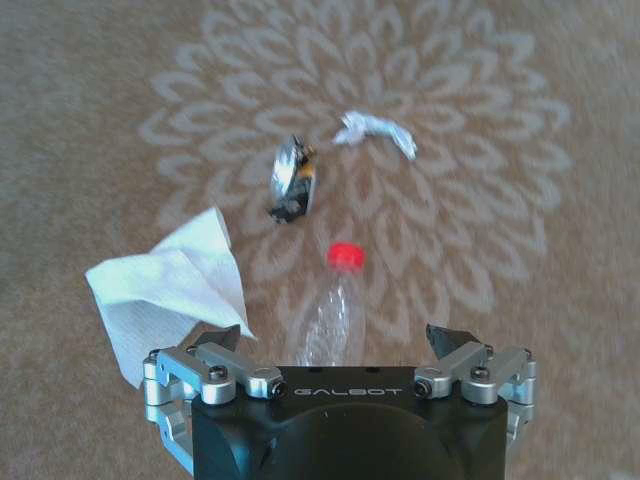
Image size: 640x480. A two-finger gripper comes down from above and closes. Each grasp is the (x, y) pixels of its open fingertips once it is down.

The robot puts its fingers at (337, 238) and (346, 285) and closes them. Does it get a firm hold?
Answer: Yes

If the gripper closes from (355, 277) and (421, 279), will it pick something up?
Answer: No

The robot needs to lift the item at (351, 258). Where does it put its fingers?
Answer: [[322, 284], [361, 235]]

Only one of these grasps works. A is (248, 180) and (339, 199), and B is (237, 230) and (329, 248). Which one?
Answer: A

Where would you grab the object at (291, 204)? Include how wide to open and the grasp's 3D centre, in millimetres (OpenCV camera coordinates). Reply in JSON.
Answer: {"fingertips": [[263, 182], [326, 189]], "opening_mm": 57, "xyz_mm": [-19, -52, 357]}

